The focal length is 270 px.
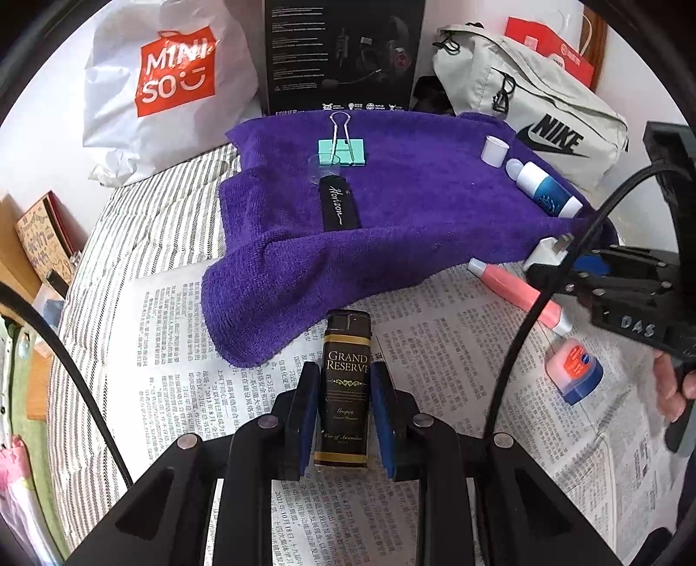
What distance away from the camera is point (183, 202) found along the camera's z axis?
0.663ft

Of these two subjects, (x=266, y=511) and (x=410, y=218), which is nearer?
(x=266, y=511)

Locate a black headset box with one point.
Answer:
[344,57]

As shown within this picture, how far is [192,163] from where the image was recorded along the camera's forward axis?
24.6cm

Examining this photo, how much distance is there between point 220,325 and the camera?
108 mm

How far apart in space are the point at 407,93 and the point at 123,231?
40.5 centimetres

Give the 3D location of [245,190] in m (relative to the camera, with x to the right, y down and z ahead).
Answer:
(-0.061, -0.069, 0.146)

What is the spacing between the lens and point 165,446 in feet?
0.316

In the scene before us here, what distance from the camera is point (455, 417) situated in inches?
4.50

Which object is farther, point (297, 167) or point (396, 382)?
point (297, 167)

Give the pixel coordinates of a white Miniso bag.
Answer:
[170, 82]

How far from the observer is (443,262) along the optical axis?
149 millimetres

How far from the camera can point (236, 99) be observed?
0.224 meters

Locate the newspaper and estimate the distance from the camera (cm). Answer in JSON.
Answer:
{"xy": [434, 348], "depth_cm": 13.6}

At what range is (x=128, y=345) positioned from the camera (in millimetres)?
123

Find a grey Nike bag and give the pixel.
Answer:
[530,99]

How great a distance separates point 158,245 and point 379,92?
342 millimetres

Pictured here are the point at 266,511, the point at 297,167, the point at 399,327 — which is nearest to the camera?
the point at 266,511

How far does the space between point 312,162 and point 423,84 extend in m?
0.342

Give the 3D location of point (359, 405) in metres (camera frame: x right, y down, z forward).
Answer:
(0.007, 0.044, 0.109)

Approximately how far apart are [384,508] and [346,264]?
11.6cm

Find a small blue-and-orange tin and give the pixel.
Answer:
(576, 370)
